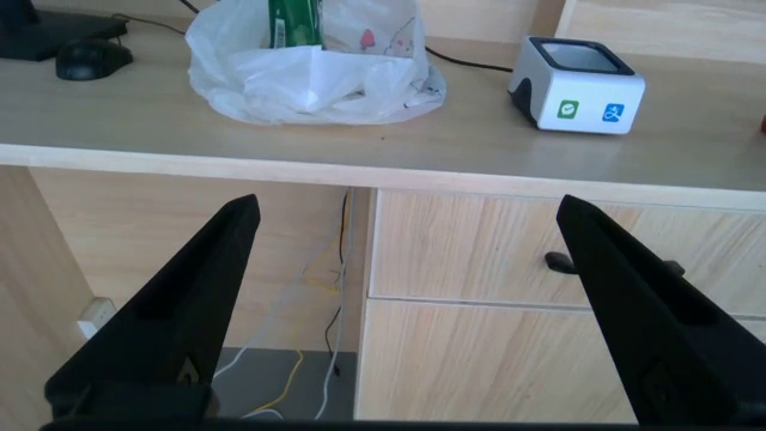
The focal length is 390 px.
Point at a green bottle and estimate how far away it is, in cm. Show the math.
Location: (293, 22)
Opposite edges: (270, 24), (319, 22)
Size in the image = √((319 - 270)² + (24 - 22)²) = 49 px
True size ≈ 5.5 cm
Distance = focal length · true size / size in the image = 390 · 5.5 / 49 = 43.8 cm
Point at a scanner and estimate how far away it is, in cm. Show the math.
Location: (578, 87)
Opposite edges: (510, 80), (644, 92)
Size in the image = √((644 - 510)² + (92 - 80)²) = 135 px
True size ≈ 13.0 cm
Distance = focal length · true size / size in the image = 390 · 13.0 / 135 = 37.6 cm
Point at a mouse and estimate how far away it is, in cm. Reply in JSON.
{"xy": [87, 60], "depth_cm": 41.1}
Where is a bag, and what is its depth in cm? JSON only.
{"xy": [310, 78], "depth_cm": 26.5}
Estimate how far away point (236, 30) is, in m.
0.392
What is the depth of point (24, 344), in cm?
87.7
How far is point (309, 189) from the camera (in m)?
0.833
